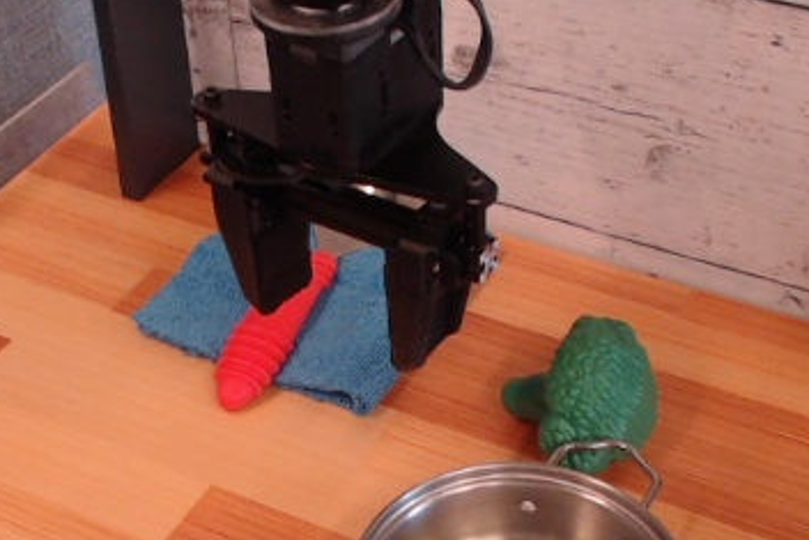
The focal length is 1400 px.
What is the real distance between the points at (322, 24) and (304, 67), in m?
0.020
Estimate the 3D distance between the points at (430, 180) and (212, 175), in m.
0.073
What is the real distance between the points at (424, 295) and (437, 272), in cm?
0.8
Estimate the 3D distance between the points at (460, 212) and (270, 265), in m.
0.077
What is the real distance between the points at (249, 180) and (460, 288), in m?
0.070
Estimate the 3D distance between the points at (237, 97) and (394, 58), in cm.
5.9
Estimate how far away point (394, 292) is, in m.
0.397
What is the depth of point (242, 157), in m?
0.413
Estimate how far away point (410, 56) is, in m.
0.381
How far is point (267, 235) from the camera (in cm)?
42.9
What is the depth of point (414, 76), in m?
0.387
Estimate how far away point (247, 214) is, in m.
0.415
